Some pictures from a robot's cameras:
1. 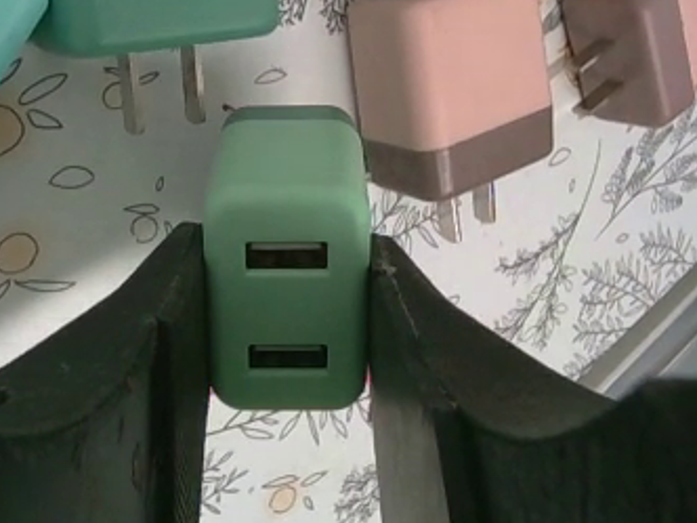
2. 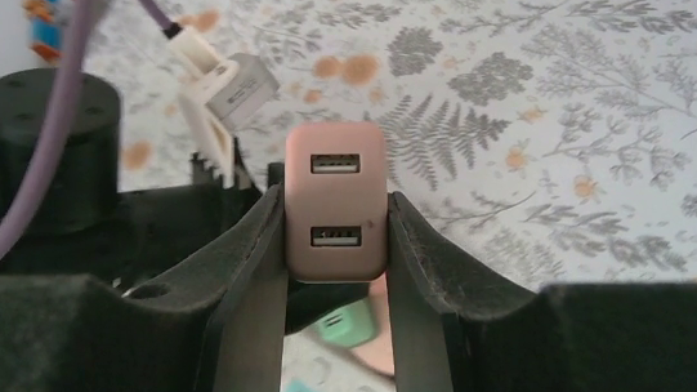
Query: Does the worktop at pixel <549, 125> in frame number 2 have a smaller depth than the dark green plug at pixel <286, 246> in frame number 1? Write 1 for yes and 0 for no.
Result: 0
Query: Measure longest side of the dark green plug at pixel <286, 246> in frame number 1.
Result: ~5.1 centimeters
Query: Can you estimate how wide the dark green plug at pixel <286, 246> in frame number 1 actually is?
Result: ~2.4 centimeters
